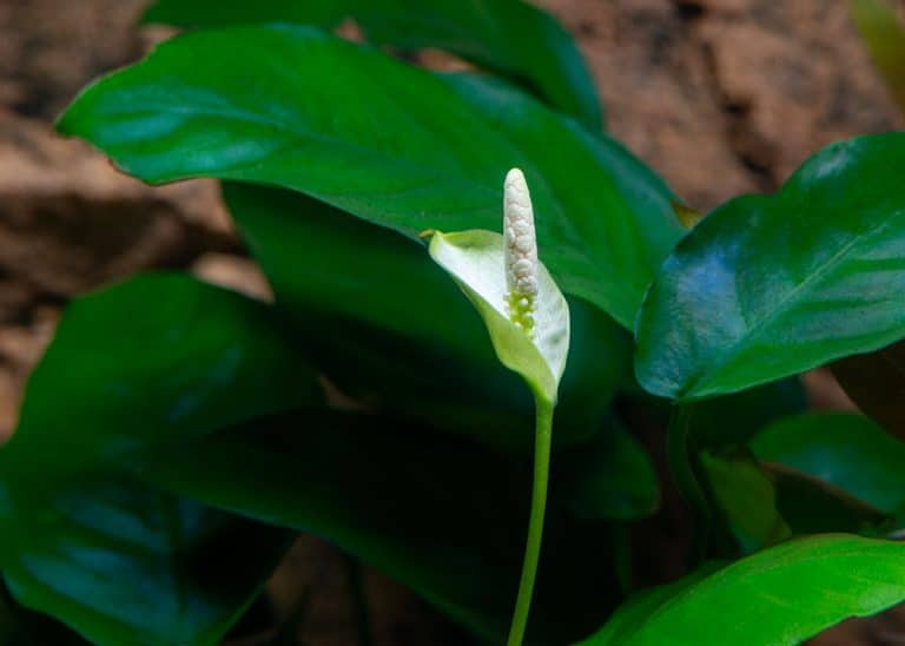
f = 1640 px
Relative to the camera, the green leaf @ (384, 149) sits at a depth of two hundred eighty-nine millimetres.
